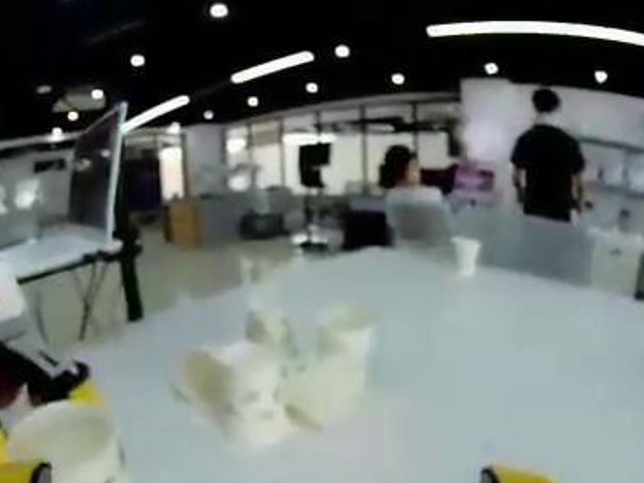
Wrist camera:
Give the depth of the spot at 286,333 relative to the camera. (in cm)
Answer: 44.7cm.
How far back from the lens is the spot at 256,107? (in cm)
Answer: 586.9cm.
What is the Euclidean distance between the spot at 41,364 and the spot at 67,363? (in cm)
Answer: 2.1cm.
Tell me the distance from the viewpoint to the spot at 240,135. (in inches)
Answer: 230.6in.
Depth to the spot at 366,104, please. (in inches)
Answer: 226.5in.
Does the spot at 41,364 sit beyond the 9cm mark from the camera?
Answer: Yes.
